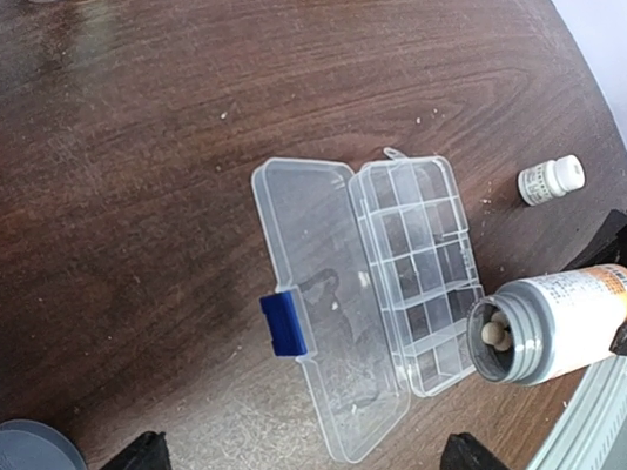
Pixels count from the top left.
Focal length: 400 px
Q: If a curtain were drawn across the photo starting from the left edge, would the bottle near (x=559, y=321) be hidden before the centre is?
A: no
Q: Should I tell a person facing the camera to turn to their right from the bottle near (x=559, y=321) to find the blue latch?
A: yes
